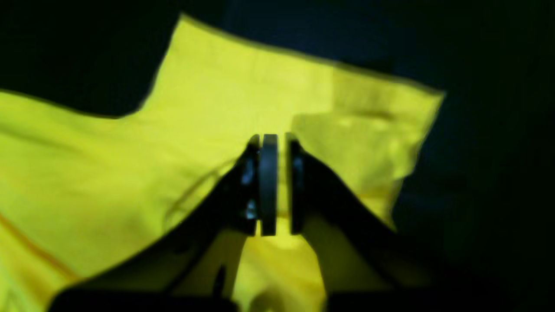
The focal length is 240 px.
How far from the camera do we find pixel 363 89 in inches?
6.98

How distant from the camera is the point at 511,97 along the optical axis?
170 mm

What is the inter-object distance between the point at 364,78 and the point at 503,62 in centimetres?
9.9

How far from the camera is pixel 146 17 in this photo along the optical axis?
0.628 ft

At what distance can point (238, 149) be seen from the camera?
191 millimetres

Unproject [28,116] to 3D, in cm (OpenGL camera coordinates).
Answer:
(-20.5, 3.3, -19.2)

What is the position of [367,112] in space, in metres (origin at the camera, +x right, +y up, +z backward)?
(0.066, 0.033, -0.178)

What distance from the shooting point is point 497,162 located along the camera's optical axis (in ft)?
0.570

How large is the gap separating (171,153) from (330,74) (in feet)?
0.467

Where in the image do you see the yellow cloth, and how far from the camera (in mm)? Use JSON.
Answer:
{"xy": [86, 164], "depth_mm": 196}

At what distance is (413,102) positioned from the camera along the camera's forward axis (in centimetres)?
17.6

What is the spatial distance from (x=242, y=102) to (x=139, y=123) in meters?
0.088

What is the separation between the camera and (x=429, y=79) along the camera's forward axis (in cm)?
17.4

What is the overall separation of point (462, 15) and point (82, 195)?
32.6 cm

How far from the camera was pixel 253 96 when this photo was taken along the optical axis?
0.622ft
